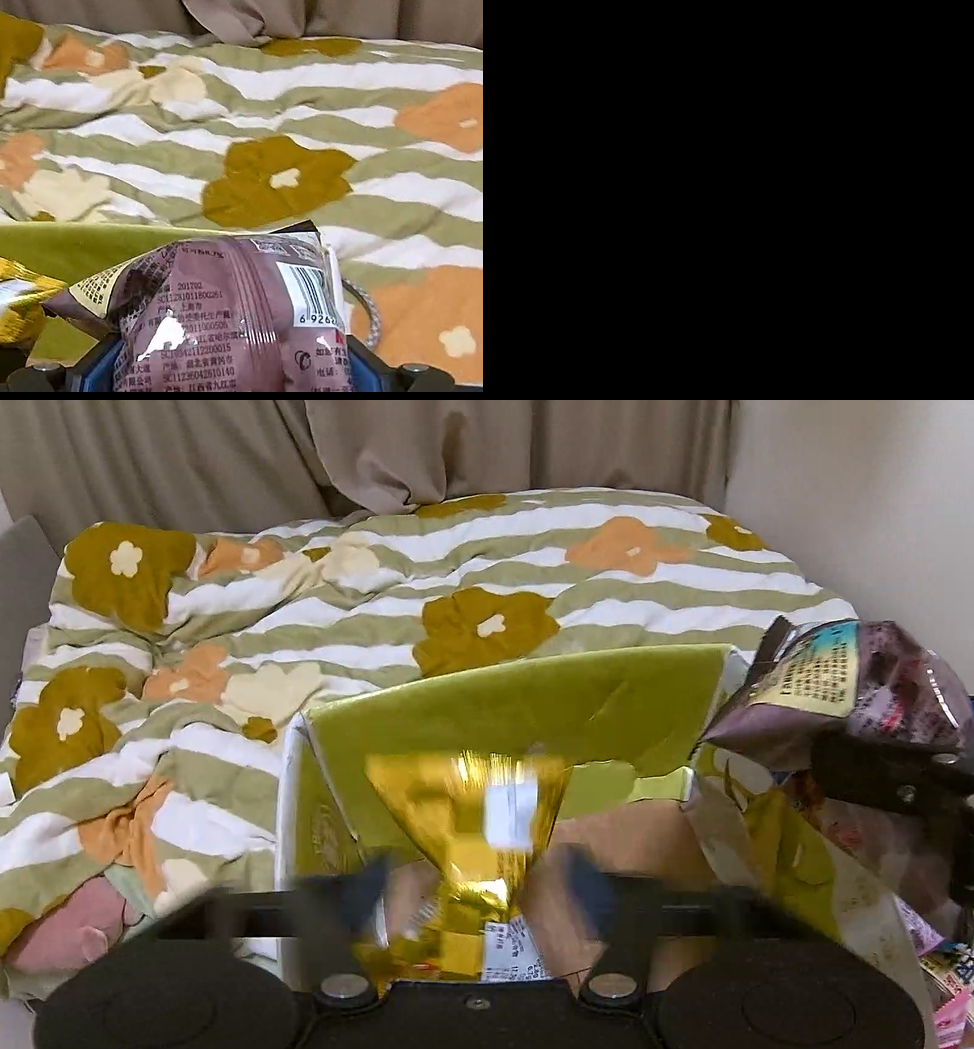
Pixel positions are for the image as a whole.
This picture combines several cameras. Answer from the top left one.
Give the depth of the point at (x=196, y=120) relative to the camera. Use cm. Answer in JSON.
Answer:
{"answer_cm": 92.1}
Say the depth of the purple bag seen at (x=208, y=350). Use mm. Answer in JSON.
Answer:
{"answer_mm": 112}
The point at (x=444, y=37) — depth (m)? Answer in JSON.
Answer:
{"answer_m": 1.220}
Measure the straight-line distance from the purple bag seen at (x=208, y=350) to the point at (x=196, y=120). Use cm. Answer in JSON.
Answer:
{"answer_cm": 83.2}
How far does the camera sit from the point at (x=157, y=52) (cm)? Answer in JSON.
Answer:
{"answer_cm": 114.0}
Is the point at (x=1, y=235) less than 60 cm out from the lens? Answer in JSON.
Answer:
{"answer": true}
